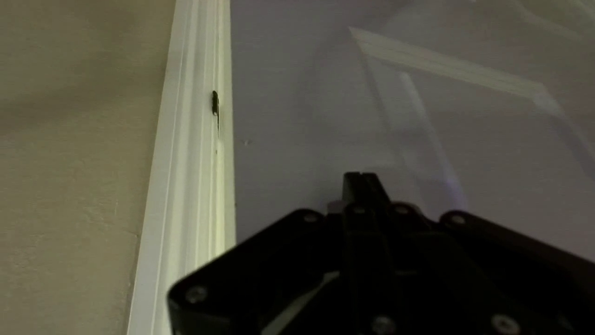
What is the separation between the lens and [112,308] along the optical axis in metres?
0.312

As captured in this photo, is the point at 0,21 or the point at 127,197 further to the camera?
the point at 0,21

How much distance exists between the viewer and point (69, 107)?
0.431m

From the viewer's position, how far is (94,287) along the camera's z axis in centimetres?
32.0

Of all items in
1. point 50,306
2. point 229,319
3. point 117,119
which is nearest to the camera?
point 229,319

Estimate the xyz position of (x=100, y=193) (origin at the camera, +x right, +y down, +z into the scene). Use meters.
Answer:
(-0.217, 0.027, 0.373)

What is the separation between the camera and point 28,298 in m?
0.308

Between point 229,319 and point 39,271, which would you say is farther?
point 39,271

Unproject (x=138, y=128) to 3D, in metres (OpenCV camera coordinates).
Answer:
(-0.203, -0.051, 0.429)

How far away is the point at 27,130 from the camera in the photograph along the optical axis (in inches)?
15.82

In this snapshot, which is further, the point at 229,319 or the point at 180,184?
the point at 180,184

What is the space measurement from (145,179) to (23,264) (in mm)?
134

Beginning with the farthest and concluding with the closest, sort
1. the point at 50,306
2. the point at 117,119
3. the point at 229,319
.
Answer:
the point at 117,119 → the point at 50,306 → the point at 229,319

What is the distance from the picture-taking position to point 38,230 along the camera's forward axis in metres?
0.341

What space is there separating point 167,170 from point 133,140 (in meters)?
0.075

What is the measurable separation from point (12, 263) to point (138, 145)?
0.167m

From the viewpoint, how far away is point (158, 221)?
35.5 centimetres

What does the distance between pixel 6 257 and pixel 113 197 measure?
10.3 cm

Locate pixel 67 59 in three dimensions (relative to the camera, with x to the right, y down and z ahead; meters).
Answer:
(-0.321, -0.152, 0.471)

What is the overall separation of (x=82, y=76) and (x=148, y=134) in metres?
0.138

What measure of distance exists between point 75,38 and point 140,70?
0.111 m

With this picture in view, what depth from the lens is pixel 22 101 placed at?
421 mm

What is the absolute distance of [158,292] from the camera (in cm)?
31.7
